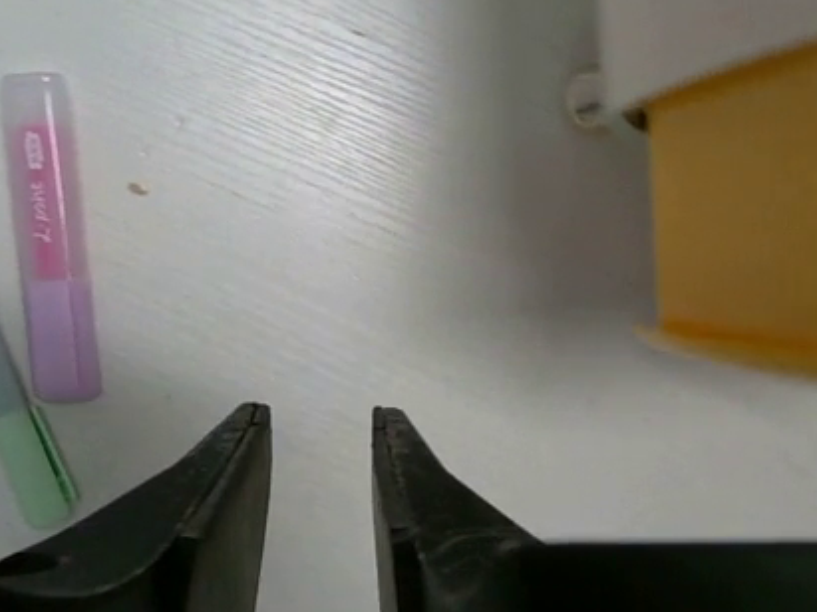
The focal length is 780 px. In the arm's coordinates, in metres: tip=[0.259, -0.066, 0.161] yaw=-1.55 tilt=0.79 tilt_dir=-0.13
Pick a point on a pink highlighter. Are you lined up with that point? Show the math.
Pink highlighter: at (36, 116)
Going straight down, the gripper lands at: (274, 339)
Offset right in the image ≈ -0.083 m
Offset up in the image ≈ 0.081 m
Image right, in the arm's axes = (cos(yaw), sin(yaw)) = (cos(-1.55), sin(-1.55)) = (0.021, -1.000)
Image up, in the arm's axes = (-sin(yaw), cos(yaw)) = (1.000, 0.021)
Move = offset right × image right + offset up × image up = -0.083 × (0.021, -1.000) + 0.081 × (1.000, 0.021) = (0.079, 0.085) m
New position = tip + move = (0.259, -0.066) + (0.079, 0.085) = (0.338, 0.019) m
Distance to move = √(0.079² + 0.085²) = 0.116 m
Lined up (within 0.02 m)? 0.116 ≥ 0.02, so no
